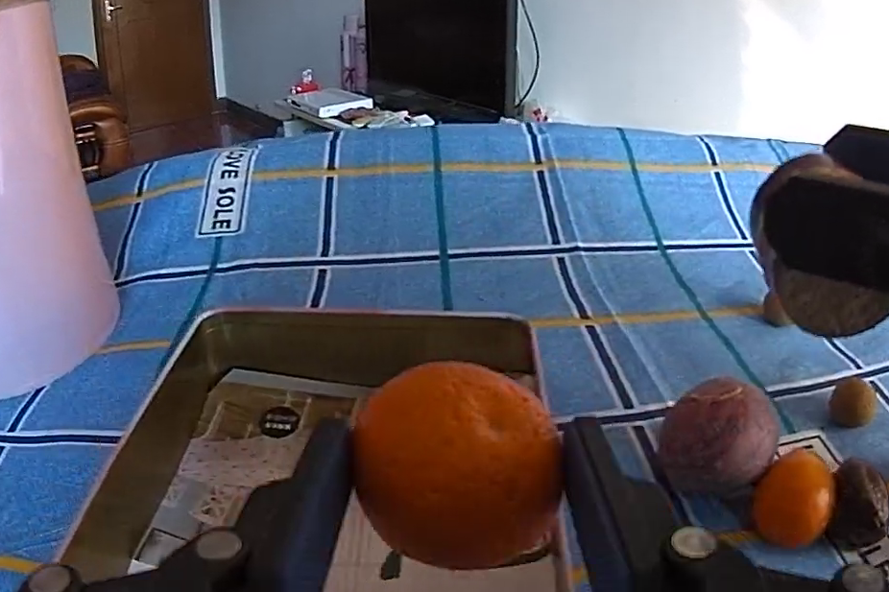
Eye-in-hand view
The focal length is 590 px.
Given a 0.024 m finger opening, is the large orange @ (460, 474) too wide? Yes
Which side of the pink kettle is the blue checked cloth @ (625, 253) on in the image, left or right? right
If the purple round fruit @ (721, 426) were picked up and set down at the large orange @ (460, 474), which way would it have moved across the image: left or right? left
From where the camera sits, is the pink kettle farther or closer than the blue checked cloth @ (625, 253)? closer
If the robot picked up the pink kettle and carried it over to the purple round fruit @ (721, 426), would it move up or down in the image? down
